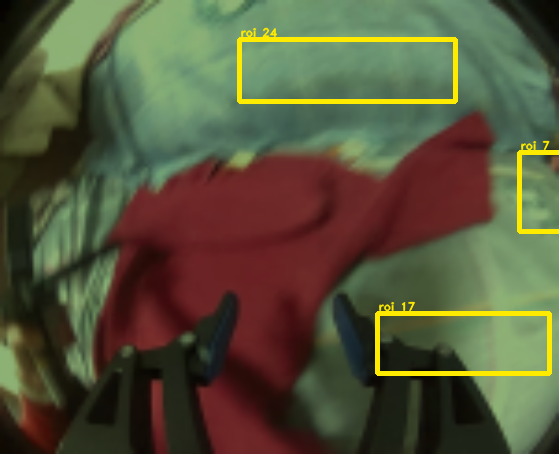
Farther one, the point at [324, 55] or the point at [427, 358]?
point at [324, 55]

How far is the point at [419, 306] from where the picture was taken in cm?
13

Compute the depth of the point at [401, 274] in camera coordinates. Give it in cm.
15

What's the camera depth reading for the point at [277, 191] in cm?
22

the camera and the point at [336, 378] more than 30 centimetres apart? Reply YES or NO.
NO

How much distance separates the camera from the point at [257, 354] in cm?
14

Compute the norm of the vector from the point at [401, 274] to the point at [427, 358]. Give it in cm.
10

